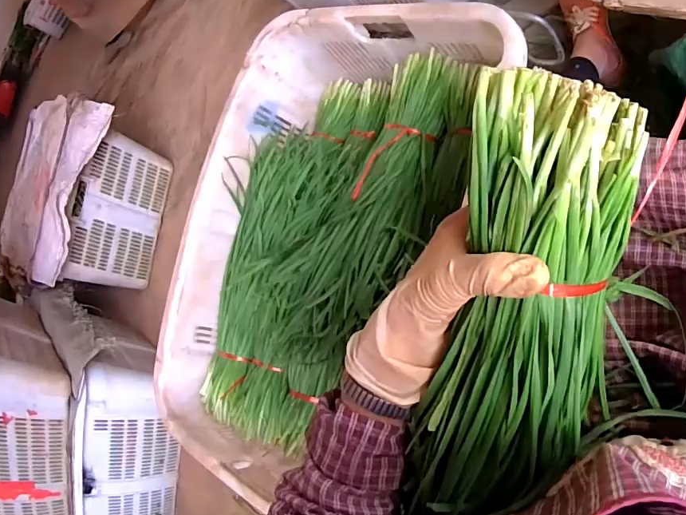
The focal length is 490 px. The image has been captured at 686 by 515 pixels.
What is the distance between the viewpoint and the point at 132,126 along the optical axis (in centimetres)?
173.5

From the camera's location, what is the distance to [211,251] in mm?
785

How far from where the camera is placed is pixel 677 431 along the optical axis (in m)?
0.321

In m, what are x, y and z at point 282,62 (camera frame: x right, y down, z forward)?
(-0.117, -0.317, 0.787)

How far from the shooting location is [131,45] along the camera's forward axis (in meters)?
2.010

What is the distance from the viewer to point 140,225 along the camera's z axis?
1.357 meters

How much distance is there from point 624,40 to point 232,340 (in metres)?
0.904

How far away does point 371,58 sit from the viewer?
2.393ft

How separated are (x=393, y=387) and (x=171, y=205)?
1.291 meters

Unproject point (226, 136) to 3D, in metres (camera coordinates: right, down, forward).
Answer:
(-0.192, -0.178, 0.751)

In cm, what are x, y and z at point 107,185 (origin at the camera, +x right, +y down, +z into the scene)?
(-67.2, -16.3, 124.3)

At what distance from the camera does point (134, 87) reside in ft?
5.923

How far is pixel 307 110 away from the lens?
847 mm

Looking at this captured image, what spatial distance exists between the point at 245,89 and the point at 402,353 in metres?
0.598

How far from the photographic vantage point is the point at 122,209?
1.286 meters

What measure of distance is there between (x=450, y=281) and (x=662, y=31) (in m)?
0.874

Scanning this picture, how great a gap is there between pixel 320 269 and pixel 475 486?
1.270 feet
